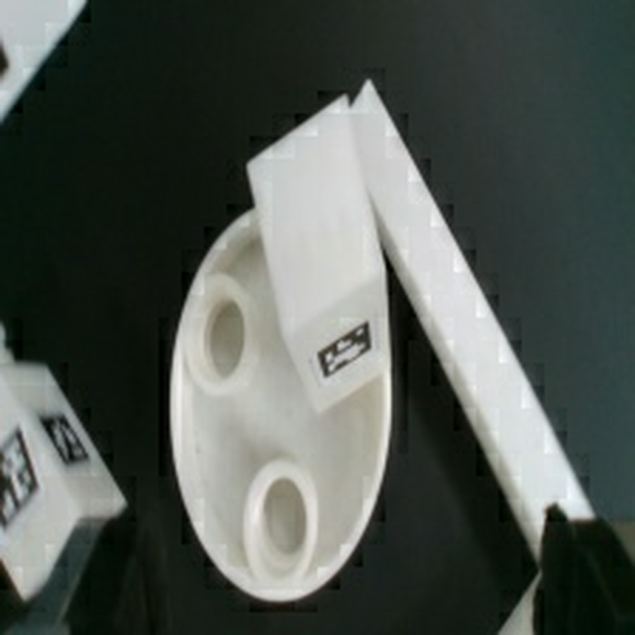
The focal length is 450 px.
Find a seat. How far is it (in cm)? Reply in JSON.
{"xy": [214, 426], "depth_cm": 22.3}
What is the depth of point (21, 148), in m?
0.250
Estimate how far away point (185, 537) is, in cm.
23.1
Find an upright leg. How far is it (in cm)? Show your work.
Position in the image: (318, 228)
Edge pixels: (267, 268), (378, 245)
Apparent size = √((378 − 267)² + (268 − 245)²) = 113 px
Actual size ≈ 3.6 cm
Depth = focal length × actual size ÷ apparent size = 450 × 3.6 ÷ 113 = 14.3 cm
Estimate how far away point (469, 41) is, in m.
0.235
